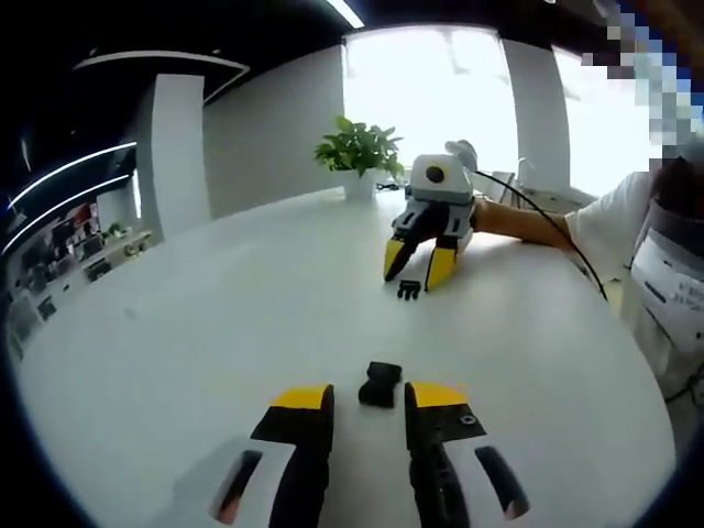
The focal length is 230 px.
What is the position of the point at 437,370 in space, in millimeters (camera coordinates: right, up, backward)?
(49, -61, -138)

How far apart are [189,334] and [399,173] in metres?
0.97

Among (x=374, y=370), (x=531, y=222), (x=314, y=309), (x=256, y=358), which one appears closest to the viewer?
(x=374, y=370)

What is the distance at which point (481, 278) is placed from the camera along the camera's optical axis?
0.25 metres

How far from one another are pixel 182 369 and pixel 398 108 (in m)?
2.45

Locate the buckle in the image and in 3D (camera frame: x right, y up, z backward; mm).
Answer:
(380, 385), at (10, -62, -122)

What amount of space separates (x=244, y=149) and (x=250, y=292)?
3215mm

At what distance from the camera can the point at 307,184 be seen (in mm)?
2492

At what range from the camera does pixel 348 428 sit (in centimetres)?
10.5

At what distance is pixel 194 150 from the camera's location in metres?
1.90

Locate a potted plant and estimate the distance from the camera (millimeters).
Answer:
(358, 149), 814 millimeters

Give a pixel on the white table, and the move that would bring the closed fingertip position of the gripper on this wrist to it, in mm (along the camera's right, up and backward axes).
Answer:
[198,319], offset (-170, 5, -75)

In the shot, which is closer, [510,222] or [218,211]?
[510,222]

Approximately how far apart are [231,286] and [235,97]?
11.842ft

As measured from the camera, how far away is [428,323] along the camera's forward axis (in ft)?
0.60

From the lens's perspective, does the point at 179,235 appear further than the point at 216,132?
No

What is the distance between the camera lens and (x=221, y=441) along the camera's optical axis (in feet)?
0.29

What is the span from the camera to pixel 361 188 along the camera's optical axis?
88.5 cm

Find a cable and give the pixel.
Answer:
(560,229)

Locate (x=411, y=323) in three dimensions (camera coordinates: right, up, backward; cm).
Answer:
(4.1, -3.9, -18.5)

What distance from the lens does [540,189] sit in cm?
167.7
